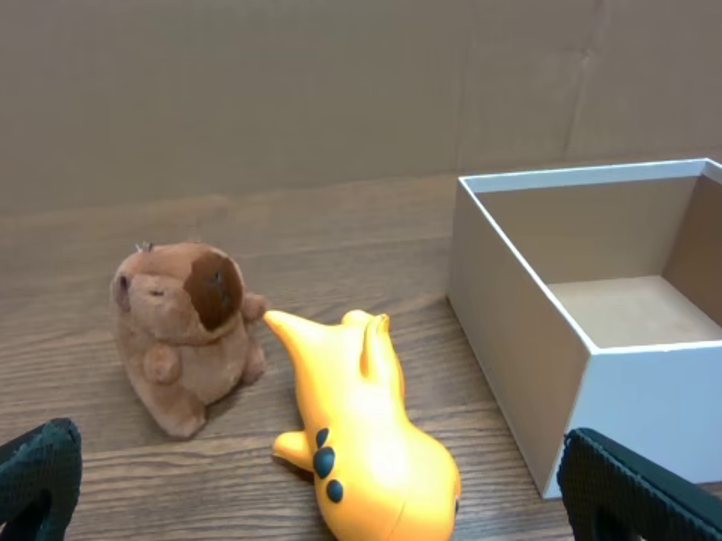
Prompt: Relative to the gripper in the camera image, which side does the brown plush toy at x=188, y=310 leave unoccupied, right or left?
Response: Right.

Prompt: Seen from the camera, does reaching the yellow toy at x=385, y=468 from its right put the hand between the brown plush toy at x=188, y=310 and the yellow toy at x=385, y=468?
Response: No.

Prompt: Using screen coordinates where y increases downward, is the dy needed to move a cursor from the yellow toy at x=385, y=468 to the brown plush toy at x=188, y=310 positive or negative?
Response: Negative.

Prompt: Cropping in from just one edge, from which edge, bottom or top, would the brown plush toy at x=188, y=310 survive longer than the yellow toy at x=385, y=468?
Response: Bottom.

